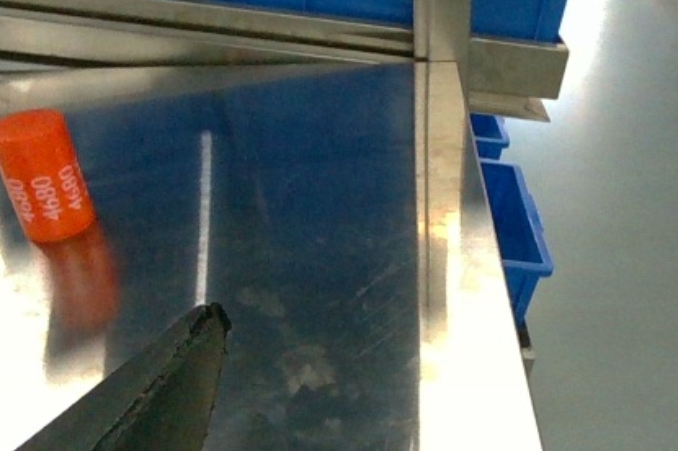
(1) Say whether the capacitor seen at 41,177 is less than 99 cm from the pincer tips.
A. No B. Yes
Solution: B.
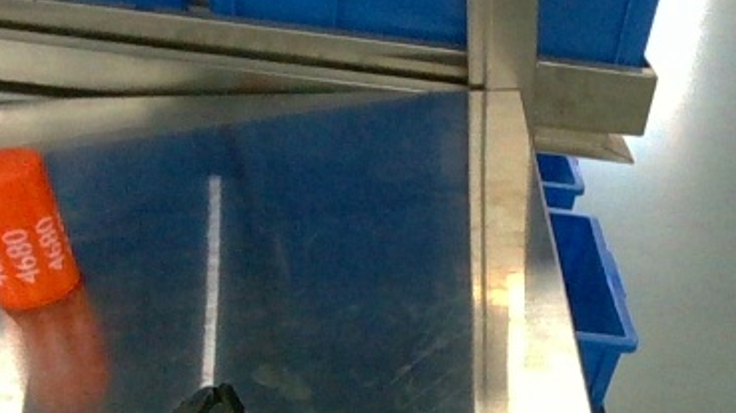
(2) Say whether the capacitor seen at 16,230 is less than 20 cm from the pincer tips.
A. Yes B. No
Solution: B.
